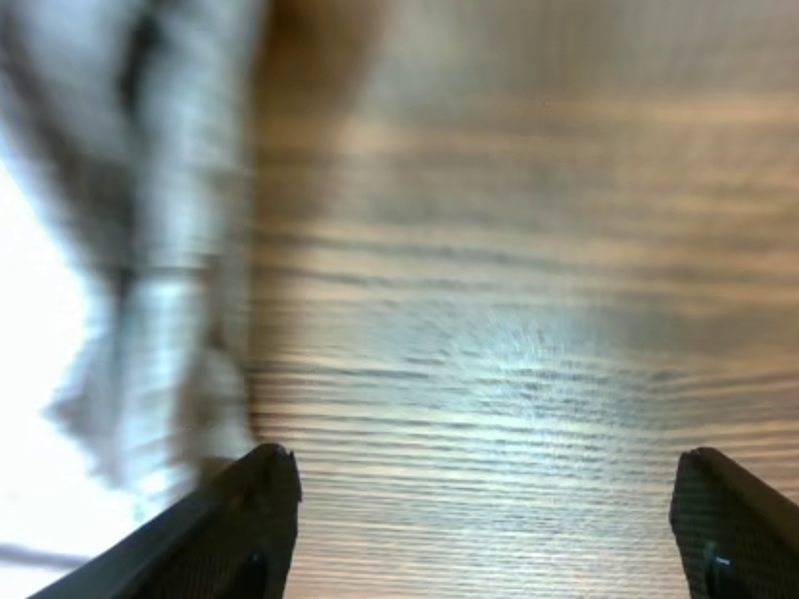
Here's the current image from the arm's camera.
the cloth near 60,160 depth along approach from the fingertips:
2.9 in
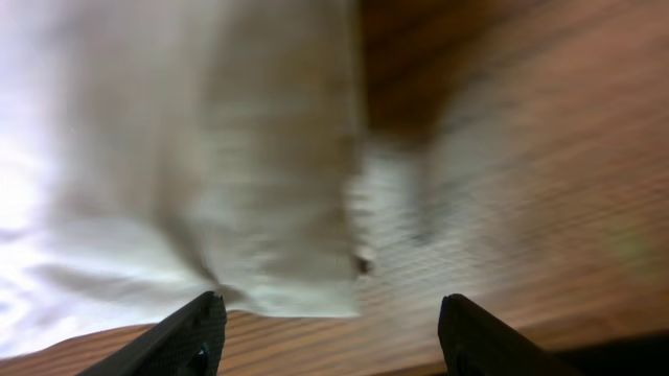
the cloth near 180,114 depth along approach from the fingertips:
0.4 in
